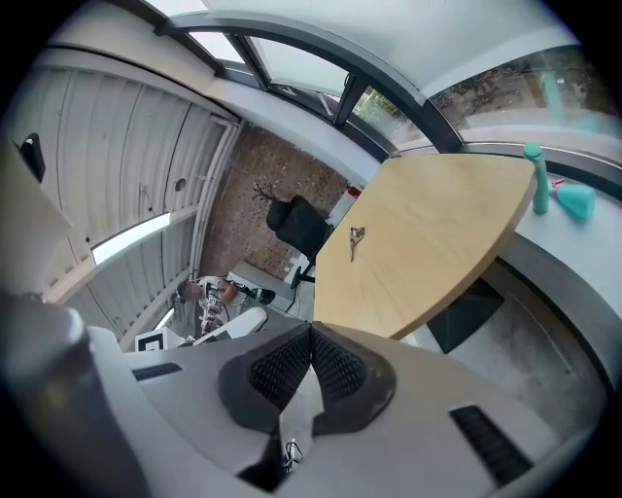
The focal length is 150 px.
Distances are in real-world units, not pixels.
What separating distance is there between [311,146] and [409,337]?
209.0 centimetres

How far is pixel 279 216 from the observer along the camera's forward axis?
1291 millimetres

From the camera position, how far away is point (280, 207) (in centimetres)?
122.6

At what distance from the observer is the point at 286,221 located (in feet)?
4.422

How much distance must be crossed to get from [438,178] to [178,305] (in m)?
5.096

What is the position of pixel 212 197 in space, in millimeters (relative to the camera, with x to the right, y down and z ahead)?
(-1978, -1038, 2517)

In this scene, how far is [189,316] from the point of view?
155.55 inches

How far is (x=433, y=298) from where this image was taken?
6.88 inches

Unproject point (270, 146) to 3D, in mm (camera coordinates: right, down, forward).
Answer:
(-733, -1837, 2248)

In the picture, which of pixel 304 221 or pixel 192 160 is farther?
pixel 192 160

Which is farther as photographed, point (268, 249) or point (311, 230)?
point (268, 249)

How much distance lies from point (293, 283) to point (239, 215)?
7.373 ft

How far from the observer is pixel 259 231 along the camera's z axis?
2.962 meters

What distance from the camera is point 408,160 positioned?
0.400 metres

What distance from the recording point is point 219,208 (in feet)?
8.953

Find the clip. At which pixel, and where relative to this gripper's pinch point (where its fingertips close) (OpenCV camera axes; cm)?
(358, 239), offset (15.8, -8.7, 36.6)

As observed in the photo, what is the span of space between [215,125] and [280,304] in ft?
12.197

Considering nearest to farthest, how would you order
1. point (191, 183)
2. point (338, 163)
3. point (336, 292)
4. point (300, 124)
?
point (336, 292), point (300, 124), point (338, 163), point (191, 183)
